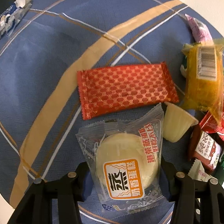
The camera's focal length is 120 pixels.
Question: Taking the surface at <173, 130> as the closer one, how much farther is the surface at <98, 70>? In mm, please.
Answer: approx. 21 millimetres

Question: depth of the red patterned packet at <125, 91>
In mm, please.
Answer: approx. 135 millimetres

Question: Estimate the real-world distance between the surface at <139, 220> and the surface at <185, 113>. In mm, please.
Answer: approx. 156 millimetres

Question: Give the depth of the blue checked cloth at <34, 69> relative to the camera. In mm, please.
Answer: approx. 139 millimetres

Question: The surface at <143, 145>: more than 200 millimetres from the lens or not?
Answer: no

